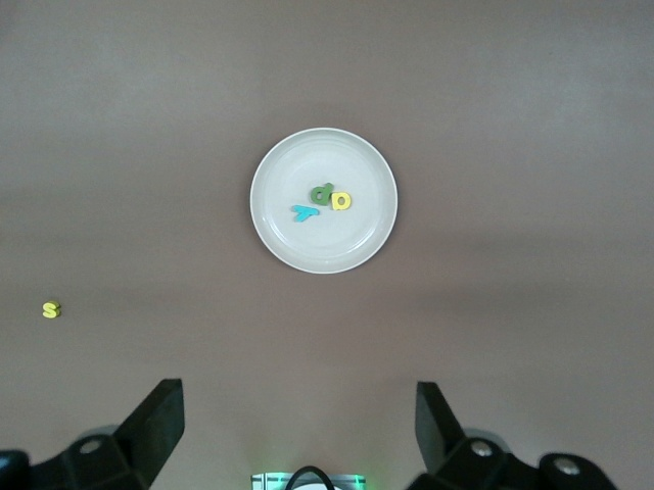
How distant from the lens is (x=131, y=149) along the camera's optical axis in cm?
53.8

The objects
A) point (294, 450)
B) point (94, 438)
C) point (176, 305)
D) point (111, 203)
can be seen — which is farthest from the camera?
point (294, 450)

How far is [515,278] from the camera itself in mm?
584

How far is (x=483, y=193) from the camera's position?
0.553 m

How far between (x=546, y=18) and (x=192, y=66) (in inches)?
18.02

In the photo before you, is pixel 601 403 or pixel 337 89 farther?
pixel 601 403

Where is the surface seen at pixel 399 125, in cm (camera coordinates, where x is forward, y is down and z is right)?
(53.1, -16.4, 9.3)

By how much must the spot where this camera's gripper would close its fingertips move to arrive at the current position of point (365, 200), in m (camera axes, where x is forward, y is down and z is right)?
(0.387, -0.124, 0.060)

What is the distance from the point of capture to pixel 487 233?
567mm

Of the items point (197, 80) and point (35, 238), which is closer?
point (197, 80)

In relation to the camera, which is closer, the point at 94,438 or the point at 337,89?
the point at 94,438

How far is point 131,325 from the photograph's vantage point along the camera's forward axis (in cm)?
60.5

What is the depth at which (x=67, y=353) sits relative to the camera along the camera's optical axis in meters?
0.617

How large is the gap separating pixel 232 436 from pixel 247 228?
0.357 m

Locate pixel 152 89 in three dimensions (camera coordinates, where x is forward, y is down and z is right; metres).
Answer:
(0.519, -0.208, -0.234)

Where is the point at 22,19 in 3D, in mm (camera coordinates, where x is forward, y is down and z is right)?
(498, -287, -388)

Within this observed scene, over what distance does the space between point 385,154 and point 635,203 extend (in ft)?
1.195

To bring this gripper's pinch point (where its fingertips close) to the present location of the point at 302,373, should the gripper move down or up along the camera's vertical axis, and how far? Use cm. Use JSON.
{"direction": "down", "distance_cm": 14.0}

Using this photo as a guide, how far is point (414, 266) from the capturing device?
58.1 centimetres

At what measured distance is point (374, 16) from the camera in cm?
49.7

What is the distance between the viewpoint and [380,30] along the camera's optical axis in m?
0.502

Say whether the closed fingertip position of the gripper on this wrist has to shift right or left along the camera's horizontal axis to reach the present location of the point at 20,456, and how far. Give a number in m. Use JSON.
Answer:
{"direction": "left", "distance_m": 0.071}

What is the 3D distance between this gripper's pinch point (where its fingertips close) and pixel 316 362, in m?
0.473

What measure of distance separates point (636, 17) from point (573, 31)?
76 mm

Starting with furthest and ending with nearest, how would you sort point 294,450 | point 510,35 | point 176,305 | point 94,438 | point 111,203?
point 294,450
point 176,305
point 111,203
point 510,35
point 94,438

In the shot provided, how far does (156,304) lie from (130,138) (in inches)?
9.61

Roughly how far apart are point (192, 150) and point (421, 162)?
31.4 centimetres
